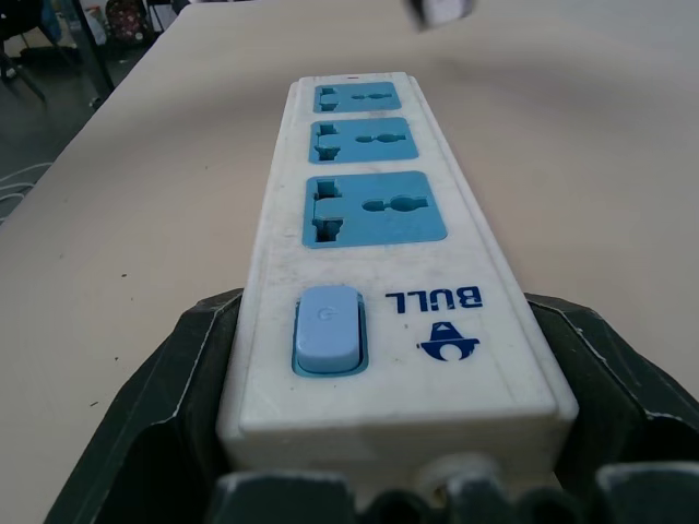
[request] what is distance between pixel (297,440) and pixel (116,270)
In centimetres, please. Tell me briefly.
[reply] Around 12 cm, point to point.
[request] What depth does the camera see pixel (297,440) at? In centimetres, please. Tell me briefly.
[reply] I'd say 6 cm.
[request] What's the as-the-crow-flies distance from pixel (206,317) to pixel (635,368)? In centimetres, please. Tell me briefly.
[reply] My estimate is 7 cm.
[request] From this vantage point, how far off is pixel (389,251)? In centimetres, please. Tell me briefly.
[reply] Roughly 9 cm.
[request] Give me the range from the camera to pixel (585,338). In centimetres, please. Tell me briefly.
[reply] Looks like 7 cm.
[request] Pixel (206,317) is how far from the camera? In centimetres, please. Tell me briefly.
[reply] 7 cm.
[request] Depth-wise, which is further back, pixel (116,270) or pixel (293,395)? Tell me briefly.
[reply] Farther: pixel (116,270)
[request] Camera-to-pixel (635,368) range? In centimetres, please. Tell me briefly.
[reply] The camera is 6 cm from pixel (635,368).
